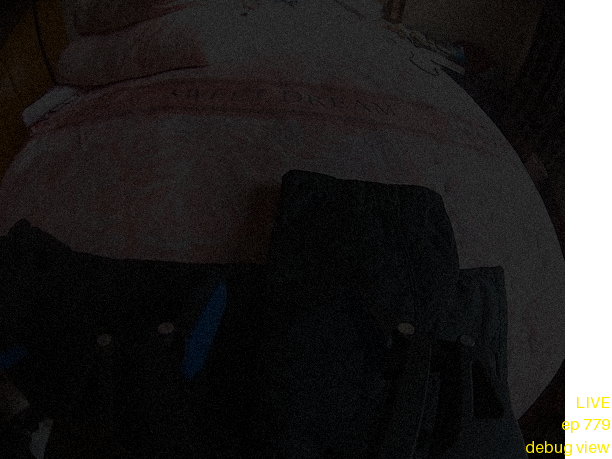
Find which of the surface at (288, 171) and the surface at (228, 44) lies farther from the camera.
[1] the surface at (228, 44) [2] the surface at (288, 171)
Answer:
1
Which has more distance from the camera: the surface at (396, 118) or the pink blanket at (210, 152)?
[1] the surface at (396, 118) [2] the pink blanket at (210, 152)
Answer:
1
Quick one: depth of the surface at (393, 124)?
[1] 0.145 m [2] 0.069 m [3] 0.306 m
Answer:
3
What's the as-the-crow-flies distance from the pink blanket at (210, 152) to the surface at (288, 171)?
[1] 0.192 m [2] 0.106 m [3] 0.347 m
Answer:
2
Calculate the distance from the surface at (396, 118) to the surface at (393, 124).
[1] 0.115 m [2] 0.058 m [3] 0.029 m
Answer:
3
